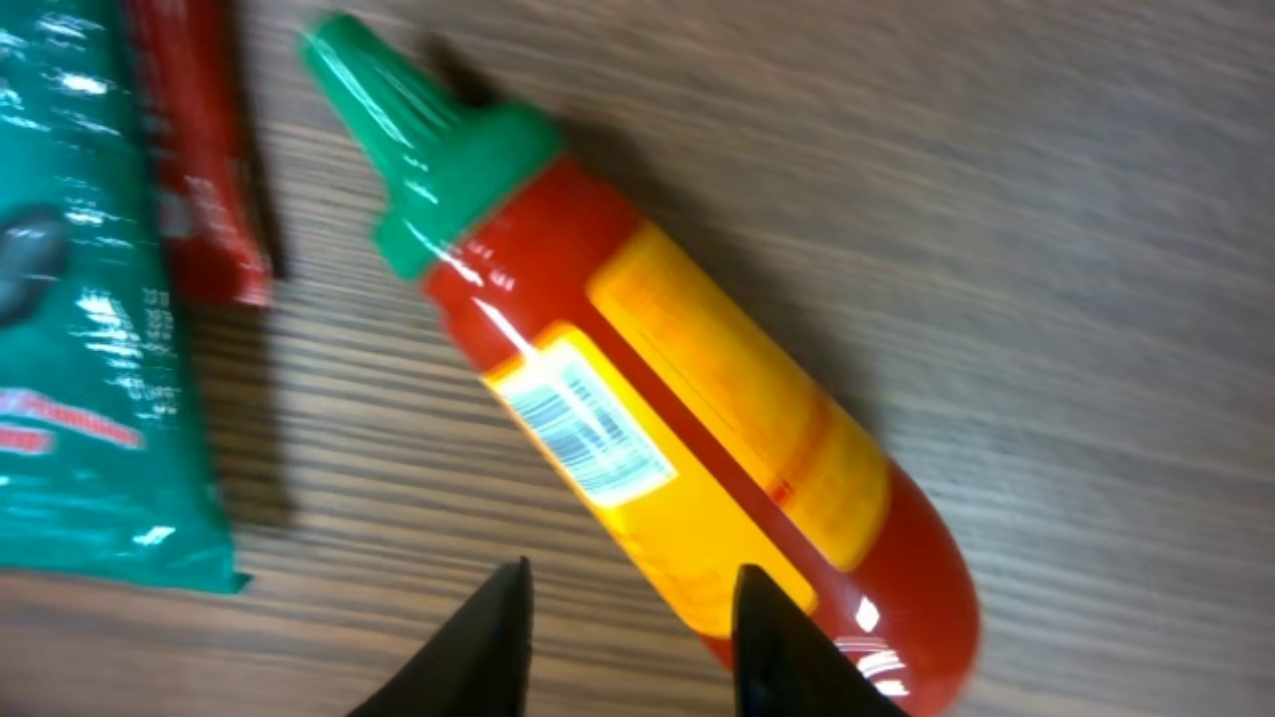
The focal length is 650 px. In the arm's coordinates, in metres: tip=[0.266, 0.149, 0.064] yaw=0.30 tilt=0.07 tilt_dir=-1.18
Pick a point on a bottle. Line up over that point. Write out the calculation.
Bottle: pixel (728, 475)
Spot straight below the gripper: (630, 480)
Offset right in the image ~ 0.017 m
Offset up in the image ~ 0.002 m
Image right, in the arm's axes = (cos(yaw), sin(yaw)) = (cos(0.30), sin(0.30)) = (0.955, 0.296)
Image up, in the arm's axes = (-sin(yaw), cos(yaw)) = (-0.296, 0.955)
Move = offset right * image right + offset up * image up = 0.017 * (0.955, 0.296) + 0.002 * (-0.296, 0.955) = (0.016, 0.007) m
New position = tip + move = (0.266, 0.149) + (0.016, 0.007) = (0.282, 0.156) m
Length of the move = sqrt(0.016**2 + 0.007**2) = 0.017 m
Lined up already (within 0.02 m)? 0.017 < 0.02, so yes
